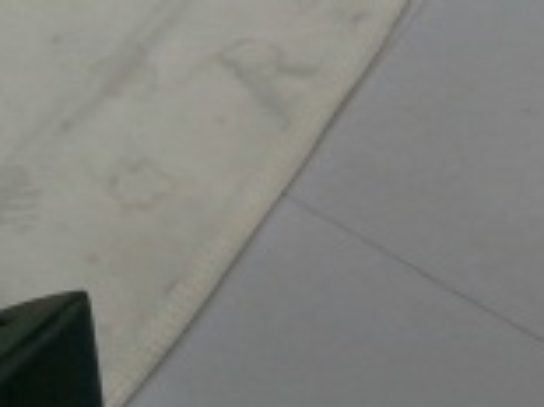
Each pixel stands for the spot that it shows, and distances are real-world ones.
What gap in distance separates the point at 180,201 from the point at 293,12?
0.062m

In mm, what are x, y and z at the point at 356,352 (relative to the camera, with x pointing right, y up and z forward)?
(19, -34, 169)

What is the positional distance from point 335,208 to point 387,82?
3.9 cm

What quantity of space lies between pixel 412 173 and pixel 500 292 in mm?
37

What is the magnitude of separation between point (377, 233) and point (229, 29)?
2.77 inches

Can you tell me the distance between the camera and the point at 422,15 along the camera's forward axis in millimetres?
209

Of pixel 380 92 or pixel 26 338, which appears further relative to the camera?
pixel 380 92

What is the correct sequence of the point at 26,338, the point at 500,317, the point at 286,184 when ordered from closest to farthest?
the point at 26,338 → the point at 500,317 → the point at 286,184

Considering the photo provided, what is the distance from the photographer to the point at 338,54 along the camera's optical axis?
205mm

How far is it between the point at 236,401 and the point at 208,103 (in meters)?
0.077

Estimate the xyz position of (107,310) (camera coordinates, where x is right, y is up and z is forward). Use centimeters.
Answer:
(-3.6, -2.5, 18.0)

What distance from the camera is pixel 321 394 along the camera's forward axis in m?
0.166

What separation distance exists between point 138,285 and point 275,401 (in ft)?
0.137

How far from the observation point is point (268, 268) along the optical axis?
18.1 centimetres

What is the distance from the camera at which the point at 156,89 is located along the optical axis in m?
0.206

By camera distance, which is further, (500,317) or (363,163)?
(363,163)

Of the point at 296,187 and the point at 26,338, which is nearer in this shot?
the point at 26,338

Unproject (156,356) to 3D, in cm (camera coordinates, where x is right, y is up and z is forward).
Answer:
(-2.5, -3.4, 17.4)

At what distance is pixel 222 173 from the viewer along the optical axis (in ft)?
0.632

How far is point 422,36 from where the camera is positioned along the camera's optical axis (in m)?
0.206

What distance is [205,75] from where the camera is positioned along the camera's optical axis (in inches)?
8.13

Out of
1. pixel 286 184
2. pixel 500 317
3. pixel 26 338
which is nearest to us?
pixel 26 338

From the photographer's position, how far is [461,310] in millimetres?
170
